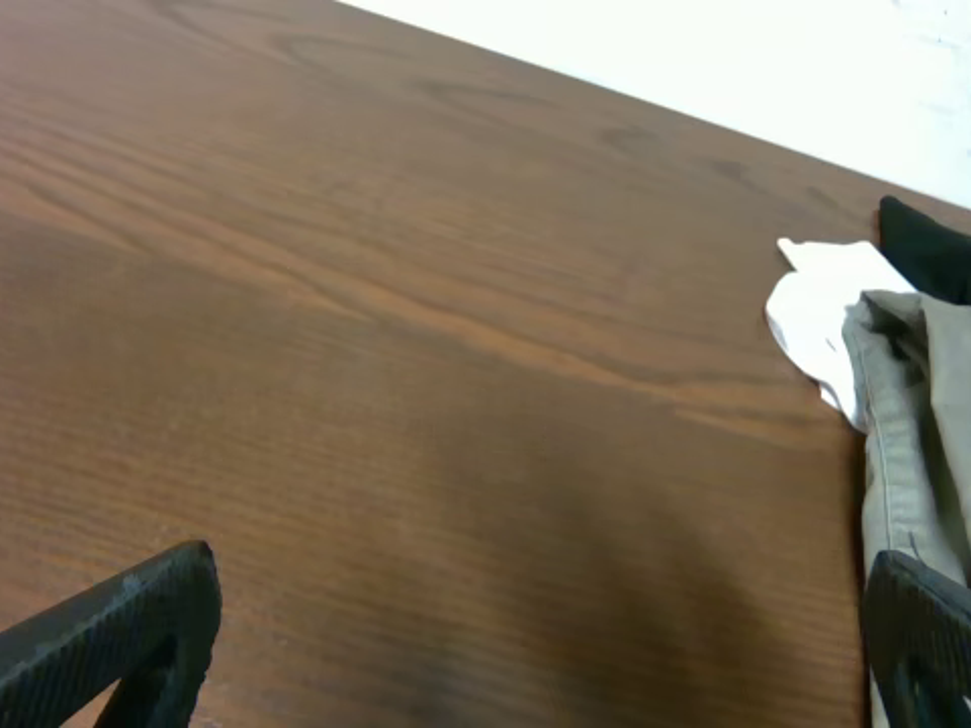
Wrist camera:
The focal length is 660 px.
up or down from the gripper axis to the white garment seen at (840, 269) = down
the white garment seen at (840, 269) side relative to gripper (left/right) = right
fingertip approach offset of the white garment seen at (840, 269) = 32.2 centimetres
